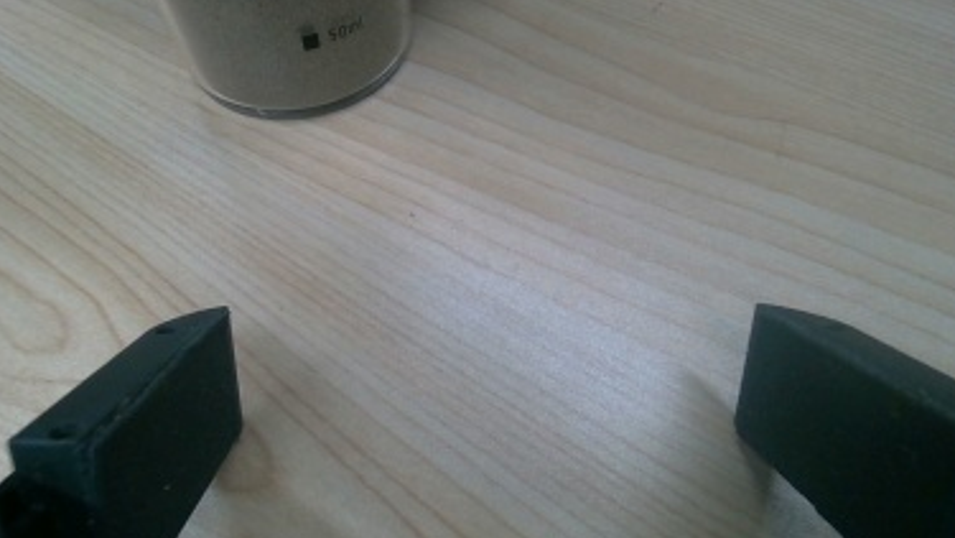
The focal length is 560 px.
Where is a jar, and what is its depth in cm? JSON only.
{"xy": [289, 31], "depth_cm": 14.2}
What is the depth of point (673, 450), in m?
0.118
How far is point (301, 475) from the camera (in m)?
0.117
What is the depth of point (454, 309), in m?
0.136
